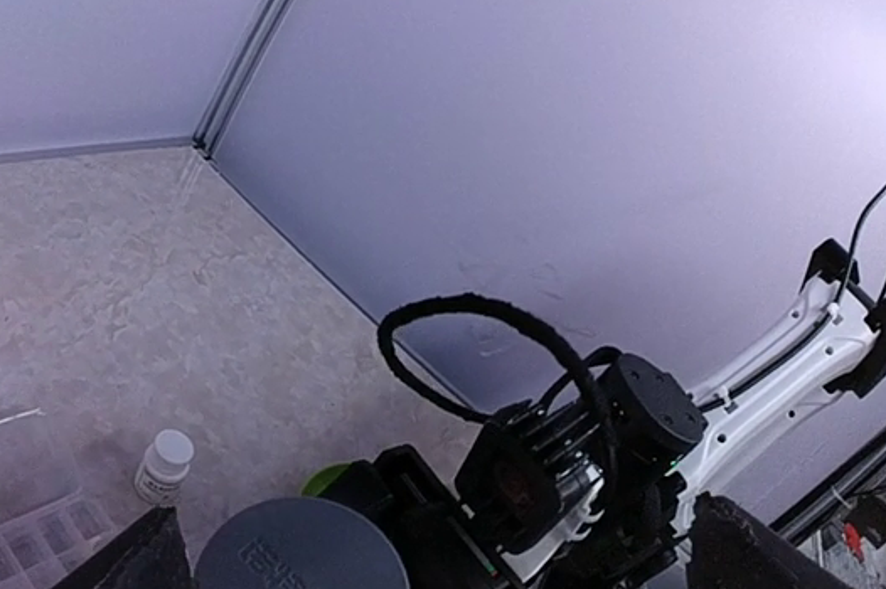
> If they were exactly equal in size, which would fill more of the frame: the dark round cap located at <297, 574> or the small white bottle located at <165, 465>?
the dark round cap
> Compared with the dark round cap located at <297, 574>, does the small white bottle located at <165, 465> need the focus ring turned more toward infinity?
yes
